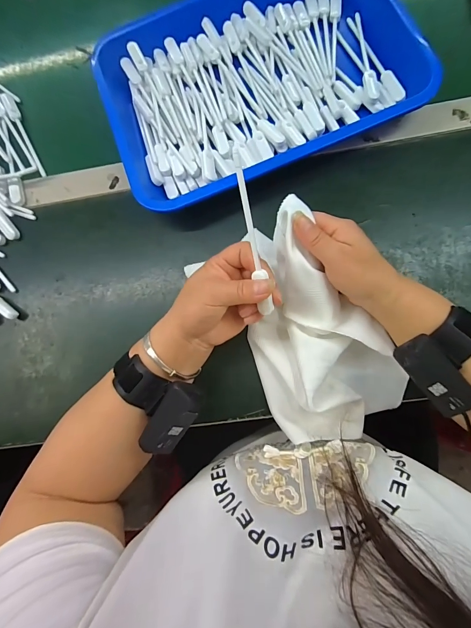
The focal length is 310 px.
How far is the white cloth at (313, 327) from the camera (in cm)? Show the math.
Endpoints: (278, 209), (399, 404)
Real size: about 23.1 cm
Apparent size = sqrt((399 - 278)^2 + (404 - 209)^2) = 229 px
Distance = focal length * real size / apparent size = 310 * 23.1 / 229 = 31.3 cm
